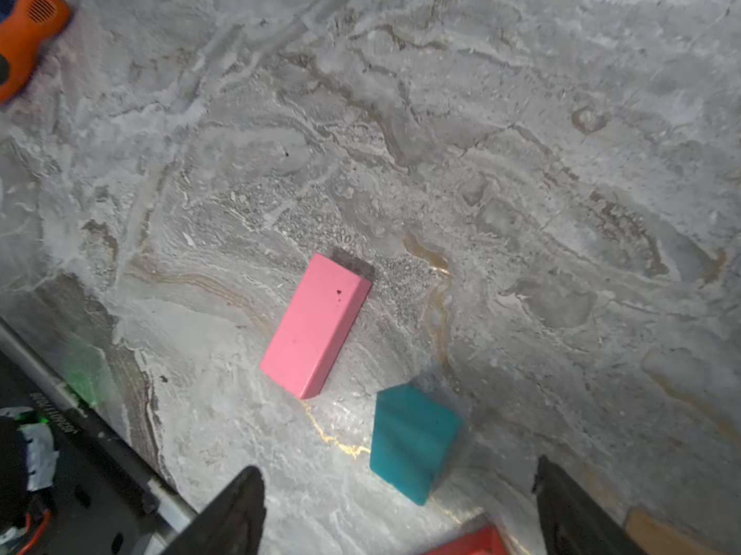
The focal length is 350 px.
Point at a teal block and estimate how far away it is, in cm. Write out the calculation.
Location: (417, 427)
Opposite edges: (374, 426), (445, 460)
Size in pixels = sqrt((445 - 374)^2 + (460 - 426)^2) = 79 px
Real size ≈ 3.1 cm
Distance from the camera = focal length * real size / size in pixels = 350 * 3.1 / 79 = 13.7 cm
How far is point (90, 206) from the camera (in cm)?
24.7
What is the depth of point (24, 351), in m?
0.24
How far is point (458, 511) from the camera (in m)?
0.15
